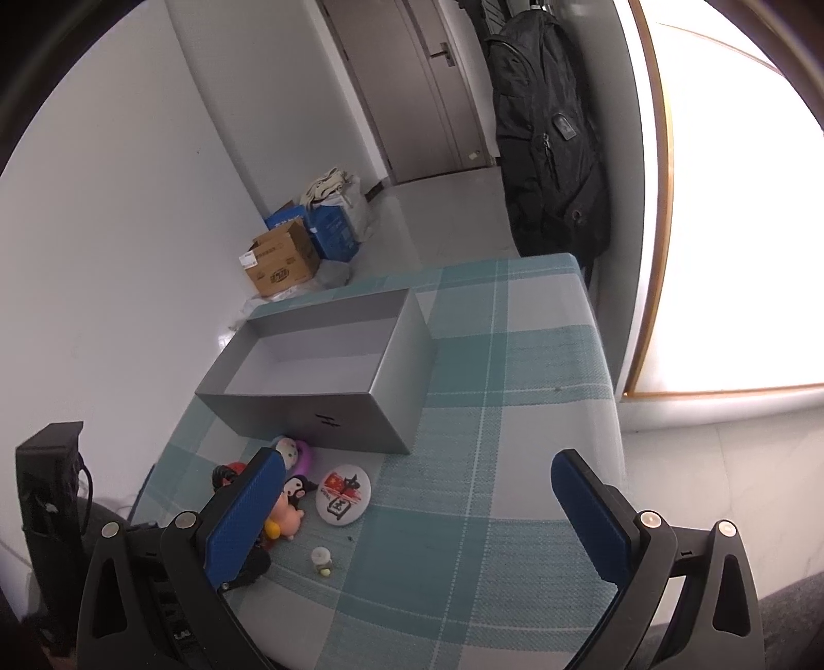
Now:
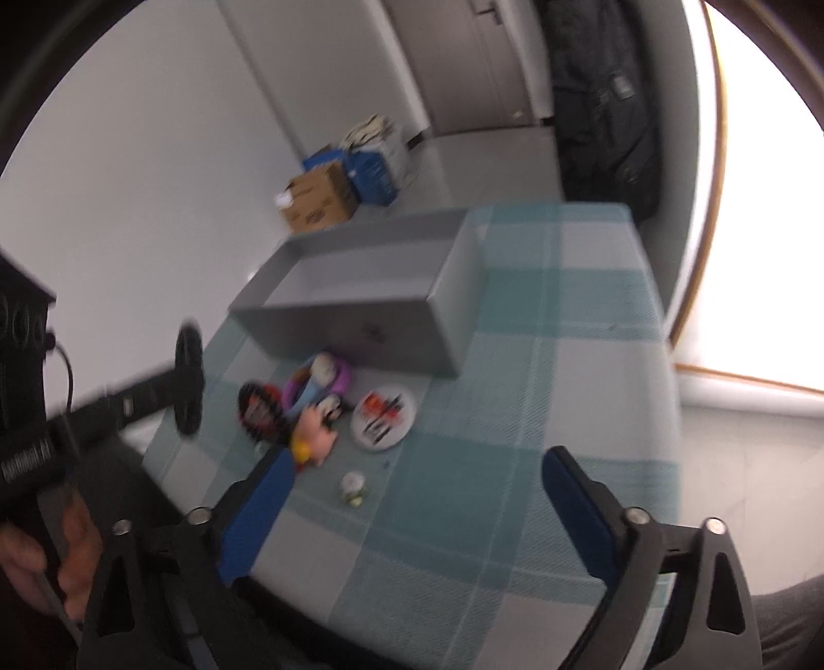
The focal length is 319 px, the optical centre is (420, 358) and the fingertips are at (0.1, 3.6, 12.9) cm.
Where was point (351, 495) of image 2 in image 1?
[320, 566]
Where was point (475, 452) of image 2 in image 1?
[428, 524]
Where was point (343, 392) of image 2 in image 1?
[306, 473]
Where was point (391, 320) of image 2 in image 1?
[340, 410]
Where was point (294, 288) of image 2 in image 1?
[255, 368]
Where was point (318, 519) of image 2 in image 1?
[294, 588]
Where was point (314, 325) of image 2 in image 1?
[273, 411]
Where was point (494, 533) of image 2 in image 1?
[450, 595]
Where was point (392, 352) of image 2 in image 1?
[347, 435]
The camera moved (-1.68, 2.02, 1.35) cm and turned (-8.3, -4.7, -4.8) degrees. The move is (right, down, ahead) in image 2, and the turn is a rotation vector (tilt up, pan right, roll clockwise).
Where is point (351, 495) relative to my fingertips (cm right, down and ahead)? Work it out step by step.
Match in image 1: (320, 566)
Lens distortion: too large to triangulate
Estimated depth ~ 15.6 cm
Right of the camera ~ -3.7 cm
Down from the camera ~ 7.3 cm
From the fingertips = (right, down, depth) - fingertips = (-3.7, 7.3, 15.6) - (0.1, 3.6, 12.9) = (-3.8, 3.7, 2.7) cm
Between the fingers? no
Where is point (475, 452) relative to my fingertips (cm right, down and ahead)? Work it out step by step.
Match in image 1: (428, 524)
Lens distortion: too large to triangulate
Estimated depth ~ 15.7 cm
Right of the camera ~ 2.9 cm
Down from the camera ~ 4.8 cm
From the fingertips = (right, down, depth) - fingertips = (2.9, 4.8, 15.7) - (0.1, 3.6, 12.9) = (2.8, 1.2, 2.8) cm
Between the fingers? no
